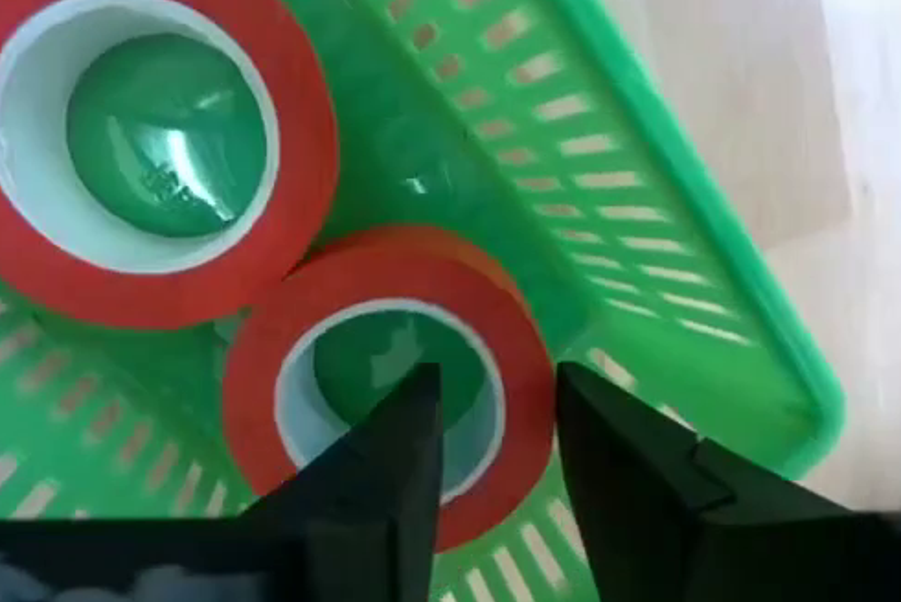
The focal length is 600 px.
> If the small red tape roll at (366, 363) and the larger red roll at (118, 140) got mixed up and traded places, where would the larger red roll at (118, 140) sit relative to the small red tape roll at (366, 363) afterward, right or left?
right
> If something is placed just left of the small red tape roll at (366, 363) in the picture, is it on the side of the small red tape roll at (366, 363) that faces the larger red roll at (118, 140)?
yes
